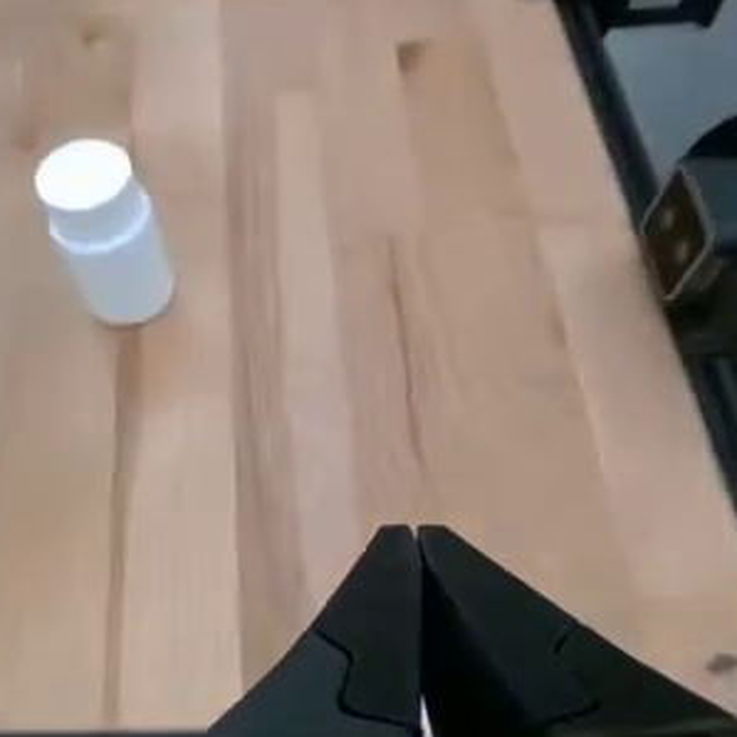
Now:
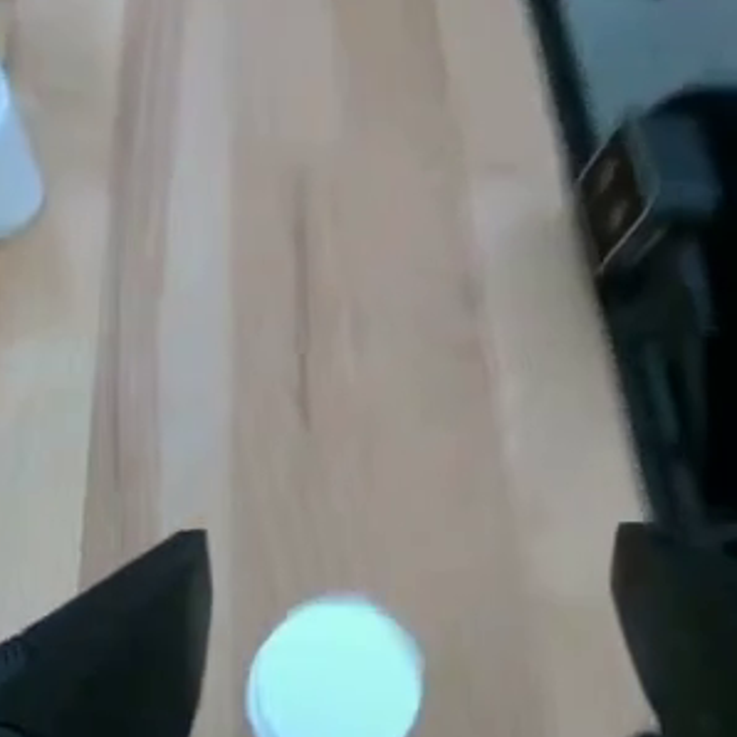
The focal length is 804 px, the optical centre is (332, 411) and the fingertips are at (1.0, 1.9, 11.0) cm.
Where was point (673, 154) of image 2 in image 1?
[726, 196]
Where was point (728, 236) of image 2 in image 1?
out of view
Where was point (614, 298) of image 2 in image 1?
[685, 323]
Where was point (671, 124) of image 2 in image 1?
[721, 169]
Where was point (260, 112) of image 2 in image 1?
[351, 192]
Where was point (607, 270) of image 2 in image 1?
[676, 299]
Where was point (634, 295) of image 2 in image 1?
[705, 319]
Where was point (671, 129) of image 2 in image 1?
[721, 173]
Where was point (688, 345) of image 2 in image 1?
out of view
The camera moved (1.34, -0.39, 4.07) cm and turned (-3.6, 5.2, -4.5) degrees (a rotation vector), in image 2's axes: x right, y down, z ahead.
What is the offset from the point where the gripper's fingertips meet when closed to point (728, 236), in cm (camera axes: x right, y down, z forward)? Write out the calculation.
Same point in image 1: out of view, so can't triangulate
Depth by eye: about 30.4 cm
Right of the camera: about 15.1 cm
Down from the camera: about -6.7 cm
Offset = (right, down, depth) - fingertips = (15.1, -6.7, 30.4) - (1.0, 1.9, 11.0) = (14.1, -8.6, 19.4) cm
If I closed now, would that point be between the fingertips? no
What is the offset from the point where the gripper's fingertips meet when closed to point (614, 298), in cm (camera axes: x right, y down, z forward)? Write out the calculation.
Same point in image 1: (685, 323)
Lens distortion: small
Without the rotation = (685, 323) rotated by (3.6, -5.2, 4.5) degrees = (611, 300)
Shift in x = 611 - 614 = -3 px, too small to triangulate
Depth by eye: about 30.0 cm
Right of the camera = (x - centre x) * depth / focal length = (614 - 332) * 30.0 / 804 = 10.5 cm
Down from the camera = (y - centre y) * depth / focal length = (298 - 411) * 30.0 / 804 = -4.2 cm
Offset = (right, down, depth) - fingertips = (10.5, -4.2, 30.0) - (1.0, 1.9, 11.0) = (9.5, -6.1, 19.0) cm
If I closed now, would that point be between the fingertips? no
